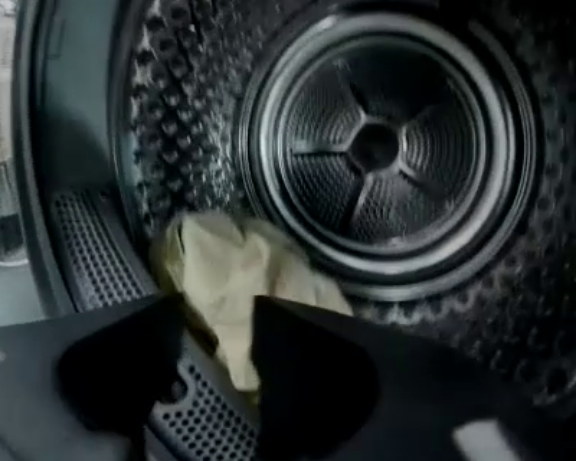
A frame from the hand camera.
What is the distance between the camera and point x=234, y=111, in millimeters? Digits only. 367
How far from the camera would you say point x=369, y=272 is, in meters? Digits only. 0.450
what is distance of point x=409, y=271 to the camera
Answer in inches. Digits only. 16.8
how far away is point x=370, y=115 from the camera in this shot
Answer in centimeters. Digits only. 35.6
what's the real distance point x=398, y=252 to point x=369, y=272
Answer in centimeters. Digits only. 6.7
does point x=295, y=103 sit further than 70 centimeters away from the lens Nope
